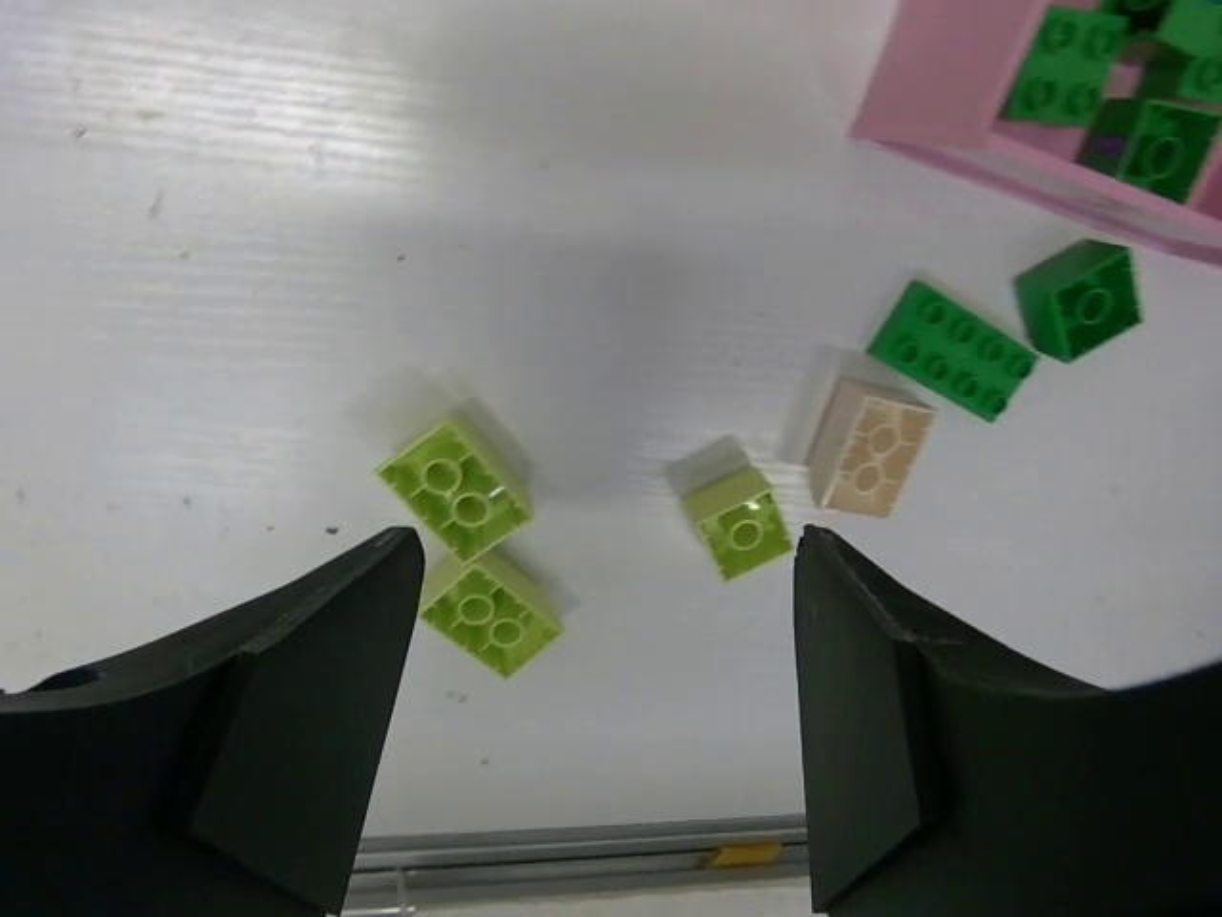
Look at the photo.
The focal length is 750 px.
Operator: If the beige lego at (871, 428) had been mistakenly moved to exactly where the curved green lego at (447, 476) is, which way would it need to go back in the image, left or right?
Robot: right
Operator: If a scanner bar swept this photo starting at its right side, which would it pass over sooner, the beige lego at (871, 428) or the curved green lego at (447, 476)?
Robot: the beige lego
